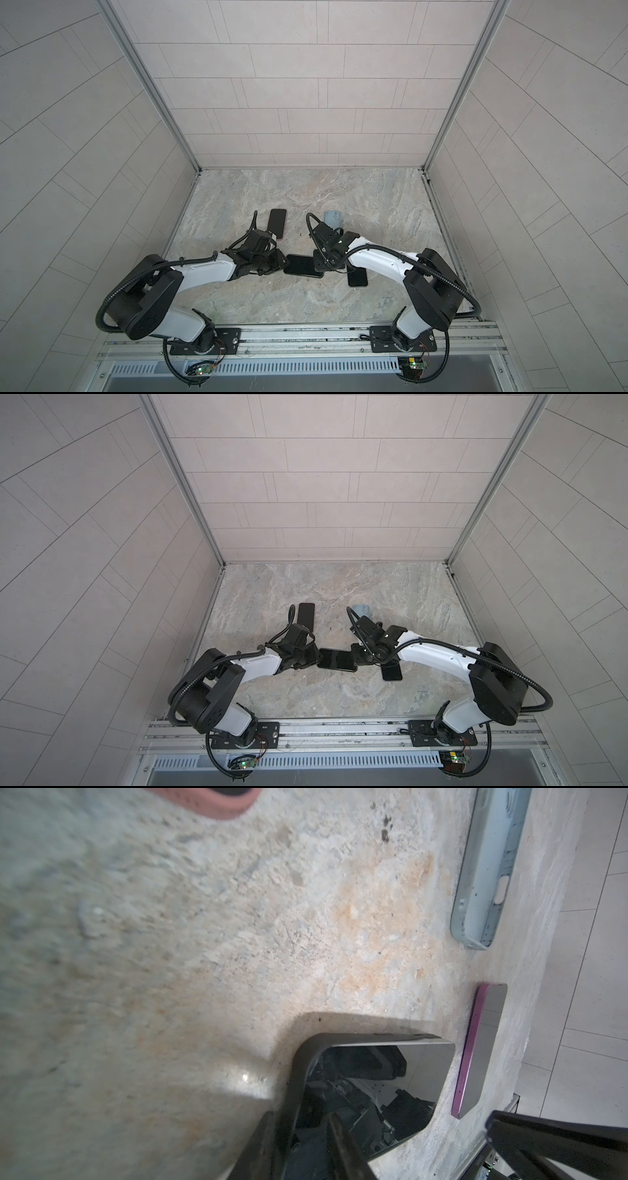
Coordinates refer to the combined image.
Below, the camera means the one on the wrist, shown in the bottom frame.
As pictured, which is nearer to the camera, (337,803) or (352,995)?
(337,803)

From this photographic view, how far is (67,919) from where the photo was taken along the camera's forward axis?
0.05m

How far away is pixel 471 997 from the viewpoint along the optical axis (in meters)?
0.23

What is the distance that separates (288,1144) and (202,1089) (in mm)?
43

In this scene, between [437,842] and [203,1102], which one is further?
[437,842]

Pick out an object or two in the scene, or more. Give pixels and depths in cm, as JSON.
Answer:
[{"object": "dark case", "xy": [298, 1069], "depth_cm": 9.3}, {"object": "black phone", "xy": [373, 1085], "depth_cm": 12.0}]

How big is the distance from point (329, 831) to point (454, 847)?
116 millimetres

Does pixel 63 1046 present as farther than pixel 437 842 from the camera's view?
No

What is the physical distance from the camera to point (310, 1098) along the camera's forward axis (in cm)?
9.4

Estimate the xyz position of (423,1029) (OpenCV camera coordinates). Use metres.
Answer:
(0.095, 0.024, 0.172)

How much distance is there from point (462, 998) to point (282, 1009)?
0.20 m

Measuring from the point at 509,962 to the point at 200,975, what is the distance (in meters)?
0.38

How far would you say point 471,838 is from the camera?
0.16 m

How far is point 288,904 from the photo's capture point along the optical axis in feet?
0.27

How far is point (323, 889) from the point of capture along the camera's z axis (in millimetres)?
92

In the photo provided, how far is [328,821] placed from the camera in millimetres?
88

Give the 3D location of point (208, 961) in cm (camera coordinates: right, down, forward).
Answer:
(-3.0, -1.1, 7.1)

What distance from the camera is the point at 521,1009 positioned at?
15.34 inches
